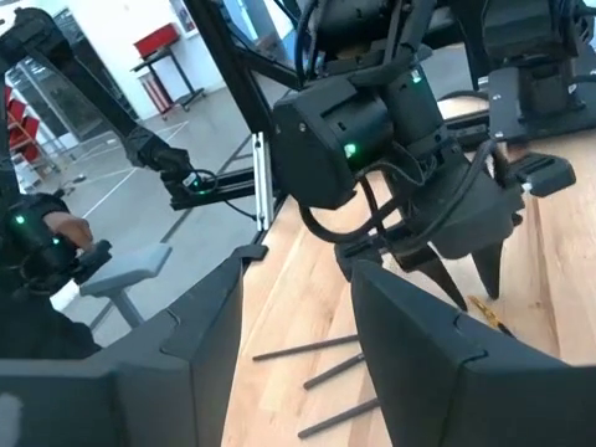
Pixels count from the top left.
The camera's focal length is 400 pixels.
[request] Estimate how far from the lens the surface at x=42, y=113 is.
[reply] About 437.9 cm.
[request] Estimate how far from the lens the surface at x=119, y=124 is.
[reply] About 68.7 cm.
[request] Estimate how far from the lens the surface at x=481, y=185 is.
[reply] About 27.3 cm.
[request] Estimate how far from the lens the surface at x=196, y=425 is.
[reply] About 6.1 cm.
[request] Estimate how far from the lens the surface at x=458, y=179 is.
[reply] About 28.5 cm.
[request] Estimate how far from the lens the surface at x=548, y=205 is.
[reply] About 41.4 cm.
